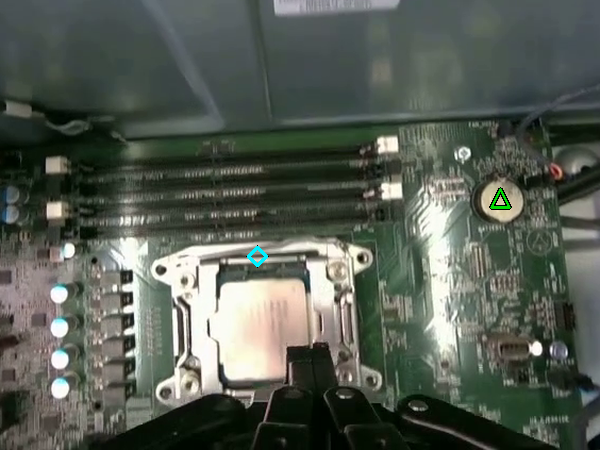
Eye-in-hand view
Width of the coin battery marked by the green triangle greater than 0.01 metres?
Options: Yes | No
Yes
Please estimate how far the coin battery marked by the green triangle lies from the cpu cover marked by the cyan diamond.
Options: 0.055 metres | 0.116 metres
0.116 metres
